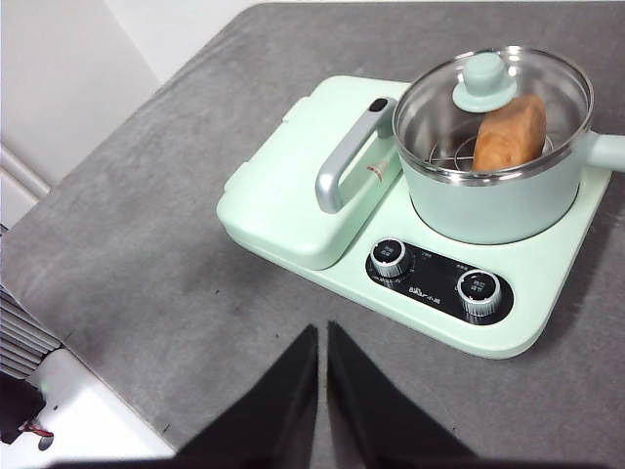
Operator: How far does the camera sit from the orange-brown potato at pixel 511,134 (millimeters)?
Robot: 360 millimeters
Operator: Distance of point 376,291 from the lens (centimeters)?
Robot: 40.6 centimeters
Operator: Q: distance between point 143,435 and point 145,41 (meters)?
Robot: 1.286 meters
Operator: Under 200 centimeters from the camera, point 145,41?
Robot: Yes
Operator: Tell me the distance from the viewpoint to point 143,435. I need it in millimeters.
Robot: 456 millimeters
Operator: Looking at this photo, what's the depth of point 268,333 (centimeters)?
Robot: 48.1 centimeters
